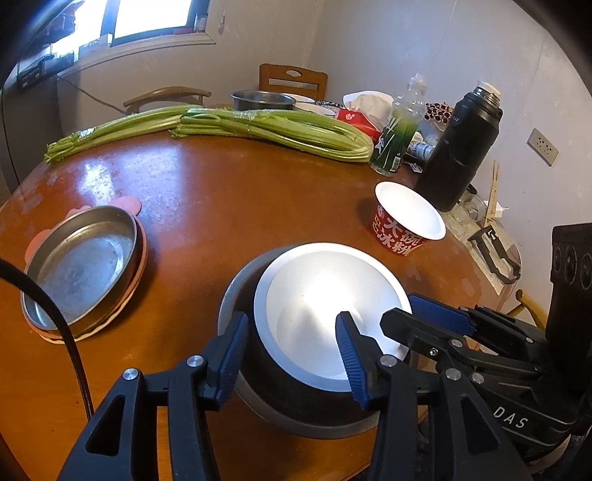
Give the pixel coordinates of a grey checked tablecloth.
no grey checked tablecloth in view
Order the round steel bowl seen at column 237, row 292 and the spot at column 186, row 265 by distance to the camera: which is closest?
the round steel bowl seen at column 237, row 292
